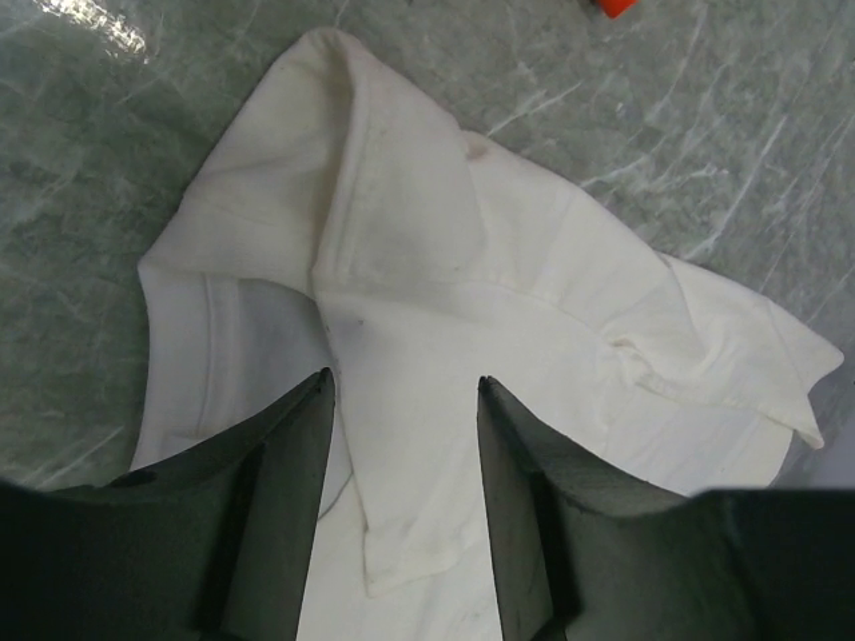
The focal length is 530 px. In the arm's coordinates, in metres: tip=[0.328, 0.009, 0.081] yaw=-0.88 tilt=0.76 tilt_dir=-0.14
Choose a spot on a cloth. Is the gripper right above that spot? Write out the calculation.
Cloth: at (452, 263)
Where the gripper would land: (310, 313)
Error right in the image: about 0.061 m
Error up in the image: about 0.012 m
Image right, in the arm's axes = (cos(yaw), sin(yaw)) = (cos(-0.88), sin(-0.88)) = (0.637, -0.771)
Image up, in the arm's axes = (-sin(yaw), cos(yaw)) = (0.771, 0.637)
Move = error right * image right + error up * image up = 0.061 * (0.637, -0.771) + 0.012 * (0.771, 0.637) = (0.048, -0.039) m
Goal = tip + move = (0.328, 0.009) + (0.048, -0.039) = (0.376, -0.030) m
Length of the move = sqrt(0.048^2 + (-0.039)^2) = 0.062 m
Lined up (within 0.02 m)? 0.062 >= 0.02, so no
